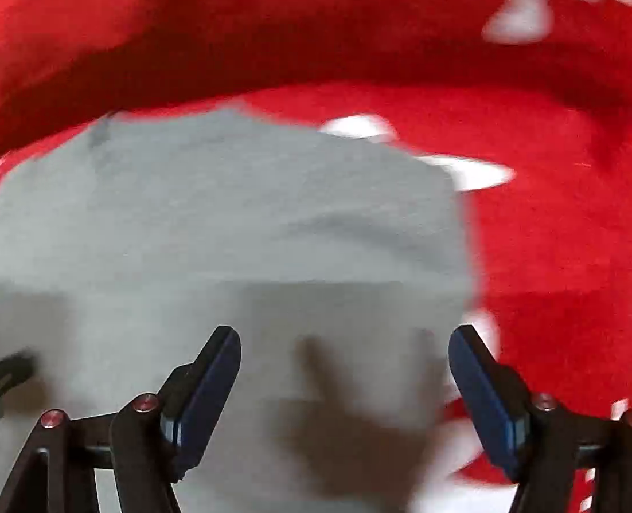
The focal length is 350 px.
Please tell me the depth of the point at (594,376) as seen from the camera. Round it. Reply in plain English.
The depth is 14 cm.

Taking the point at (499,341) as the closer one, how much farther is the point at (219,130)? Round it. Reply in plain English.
6 cm farther.

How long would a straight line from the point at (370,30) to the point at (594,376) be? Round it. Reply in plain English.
About 21 cm.

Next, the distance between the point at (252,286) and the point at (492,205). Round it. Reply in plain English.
~13 cm

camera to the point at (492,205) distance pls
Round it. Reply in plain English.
The camera is 17 cm from the point at (492,205).

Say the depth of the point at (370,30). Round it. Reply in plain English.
Roughly 14 cm.

